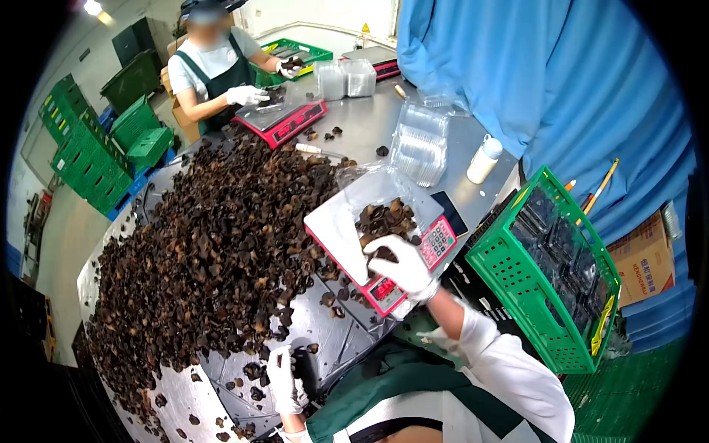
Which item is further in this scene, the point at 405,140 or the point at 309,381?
the point at 405,140

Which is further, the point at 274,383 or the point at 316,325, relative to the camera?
the point at 316,325

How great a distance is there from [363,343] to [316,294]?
0.178m

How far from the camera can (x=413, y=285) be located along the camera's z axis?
363mm

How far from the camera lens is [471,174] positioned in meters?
0.739

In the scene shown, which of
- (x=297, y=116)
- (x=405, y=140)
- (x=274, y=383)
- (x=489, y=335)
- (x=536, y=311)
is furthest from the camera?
(x=297, y=116)

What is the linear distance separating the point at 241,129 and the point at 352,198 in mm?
658

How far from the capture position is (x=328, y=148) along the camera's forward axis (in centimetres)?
79.4

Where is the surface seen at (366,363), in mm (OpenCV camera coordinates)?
(23, 277, 403)

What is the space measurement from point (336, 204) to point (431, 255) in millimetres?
281

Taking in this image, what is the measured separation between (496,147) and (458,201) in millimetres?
233

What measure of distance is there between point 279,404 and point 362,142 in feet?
2.848

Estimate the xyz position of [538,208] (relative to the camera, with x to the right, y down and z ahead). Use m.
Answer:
(0.582, -0.059, 0.549)

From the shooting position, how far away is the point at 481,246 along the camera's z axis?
54.0 cm

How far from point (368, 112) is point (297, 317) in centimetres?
90.1

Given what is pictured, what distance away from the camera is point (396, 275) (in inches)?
14.50

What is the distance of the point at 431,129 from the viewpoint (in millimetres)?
722

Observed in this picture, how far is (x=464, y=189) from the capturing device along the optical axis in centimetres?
74.7

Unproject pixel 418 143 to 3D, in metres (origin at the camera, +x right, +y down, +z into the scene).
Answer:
(0.207, -0.274, 0.688)

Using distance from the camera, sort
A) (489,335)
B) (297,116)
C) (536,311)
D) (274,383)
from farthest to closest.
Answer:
1. (297,116)
2. (536,311)
3. (274,383)
4. (489,335)

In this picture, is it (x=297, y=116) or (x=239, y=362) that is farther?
(x=297, y=116)

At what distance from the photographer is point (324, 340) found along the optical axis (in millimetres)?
522

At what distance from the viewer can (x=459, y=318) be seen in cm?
34.7
